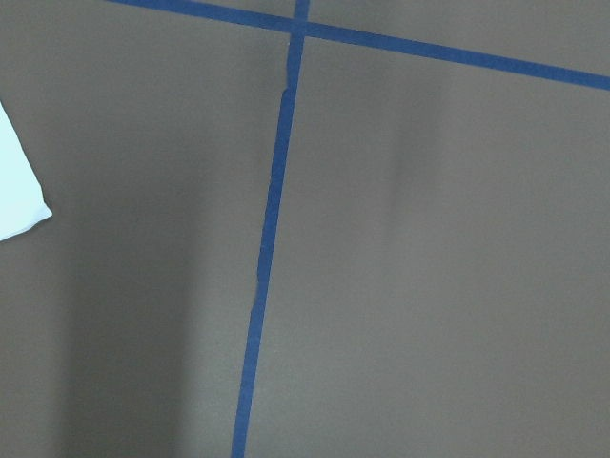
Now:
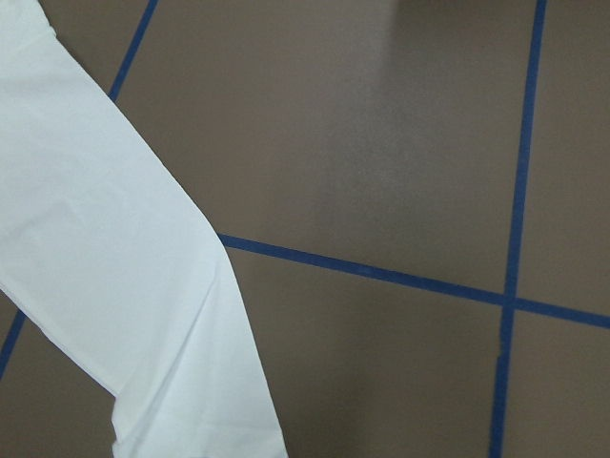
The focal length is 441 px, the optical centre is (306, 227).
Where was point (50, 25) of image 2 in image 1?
out of view
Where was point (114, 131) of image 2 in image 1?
out of view
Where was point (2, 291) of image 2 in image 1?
out of view
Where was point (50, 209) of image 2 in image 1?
out of view
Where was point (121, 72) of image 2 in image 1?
out of view
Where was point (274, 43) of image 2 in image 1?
out of view
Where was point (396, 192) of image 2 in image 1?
out of view
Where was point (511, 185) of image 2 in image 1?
out of view
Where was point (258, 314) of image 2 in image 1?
out of view
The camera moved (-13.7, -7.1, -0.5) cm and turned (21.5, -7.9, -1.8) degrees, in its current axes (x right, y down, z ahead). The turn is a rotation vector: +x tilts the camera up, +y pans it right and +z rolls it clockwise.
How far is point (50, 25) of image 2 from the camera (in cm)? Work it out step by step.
Match in image 1: out of view, so can't triangulate
Depth ≈ 45.6 cm
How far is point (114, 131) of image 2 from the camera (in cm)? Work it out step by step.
Match in image 1: out of view, so can't triangulate
Depth ≈ 41.0 cm
